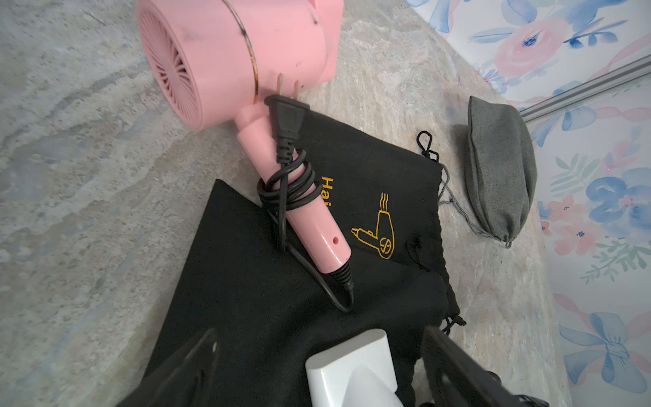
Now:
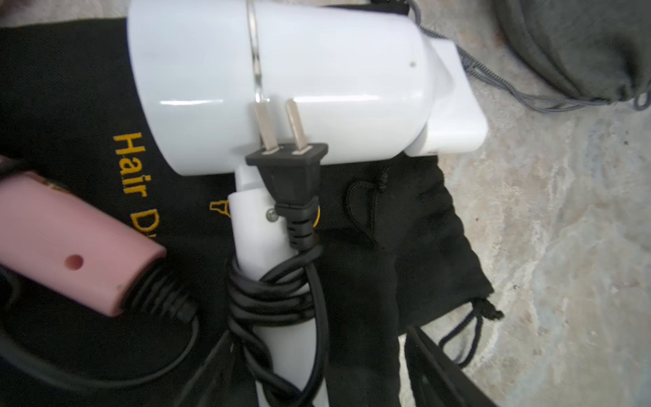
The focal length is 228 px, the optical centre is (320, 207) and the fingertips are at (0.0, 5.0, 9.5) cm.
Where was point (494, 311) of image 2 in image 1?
[462, 321]
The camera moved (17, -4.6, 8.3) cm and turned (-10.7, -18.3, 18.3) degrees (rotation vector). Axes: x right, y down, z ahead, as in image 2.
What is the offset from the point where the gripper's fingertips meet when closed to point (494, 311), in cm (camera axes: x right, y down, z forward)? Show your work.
Match in image 1: (462, 321)
Lens distortion: small
Corrected for the turn = (462, 321) rotated by (10.7, 18.3, -18.3) degrees = (611, 226)
Parallax in x = 611 - 494 = 117 px
Pixels from centre = 611 - 320 = 291 px
Depth = (focal length × move right - pixels from centre × move ahead) / parallax = (228 × 17 - 291 × 8.3) / 117 = (3876 - 2415.3) / 117 = 1460.7 / 117 = 12.5 cm
Right of the camera ≈ 9.6 cm
Down from the camera ≈ 5.4 cm
From the fingertips = (right, down, depth) - fingertips = (9.6, 5.4, 12.5) - (0.0, 5.0, 9.5) = (9.6, 0.4, 3.0) cm
Between the fingers? no
